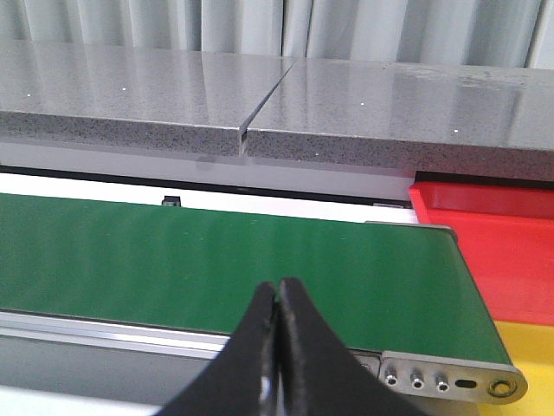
**Question:** Need depth of pixel (17, 39) from the camera.
**Answer:** ~125.8 cm.

**Question:** Of pixel (22, 386) and pixel (57, 156), is the latter farther from the camera?
**Answer:** Yep.

**Question:** From the camera, how far is pixel (379, 312)?
**Answer:** ~27.7 cm.

**Question:** For this image, is pixel (19, 146) less than 30 cm away from the camera?
**Answer:** Nope.

**Question:** What depth does the camera see pixel (424, 179) at?
**Answer:** ~53.8 cm.

**Question:** What's the z-distance of pixel (115, 194) from the camera?
**Answer:** ~56.9 cm.

